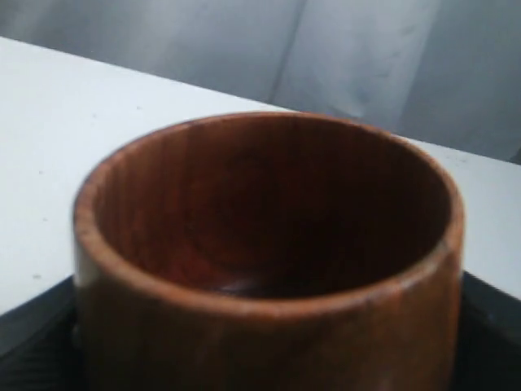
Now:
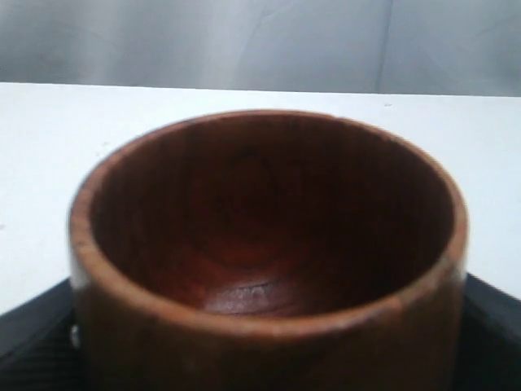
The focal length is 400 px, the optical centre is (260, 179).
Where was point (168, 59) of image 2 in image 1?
[104, 21]
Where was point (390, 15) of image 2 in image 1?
[289, 34]
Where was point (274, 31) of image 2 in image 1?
[202, 22]
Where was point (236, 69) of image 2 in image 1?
[166, 43]
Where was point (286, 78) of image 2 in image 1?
[206, 60]
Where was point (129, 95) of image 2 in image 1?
[100, 78]
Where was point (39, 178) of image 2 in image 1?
[53, 142]
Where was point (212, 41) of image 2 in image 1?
[148, 16]
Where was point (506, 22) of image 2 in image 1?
[357, 64]
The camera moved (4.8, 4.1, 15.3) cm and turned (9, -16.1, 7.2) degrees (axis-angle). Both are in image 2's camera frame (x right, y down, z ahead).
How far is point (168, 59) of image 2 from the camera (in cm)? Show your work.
Match in image 1: (104, 21)
Lens distortion: small
With the camera's turn undone = (104, 21) rotated by (-9, 16.1, -7.2) degrees = (215, 110)
Disparity in y = 110 - 59 = 51 px
Pixels from centre = 110 - 179 = -69 px
Depth = (focal length * move down - pixels from centre * move ahead) / disparity = (400 * 4.1 - (-69) * 15.3) / 51 = (1640 - (-1055.7)) / 51 = 2695.7 / 51 = 52.9 cm
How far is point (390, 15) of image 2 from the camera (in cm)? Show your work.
Match in image 1: (289, 34)
Lens distortion: small
With the camera's turn undone = (289, 34) rotated by (-9, 16.1, -7.2) degrees = (388, 87)
Disparity in y = 87 - 15 = 72 px
Pixels from centre = 87 - 179 = -92 px
Depth = (focal length * move down - pixels from centre * move ahead) / disparity = (400 * 4.1 - (-92) * 15.3) / 72 = (1640 - (-1407.6)) / 72 = 3047.6 / 72 = 42.3 cm
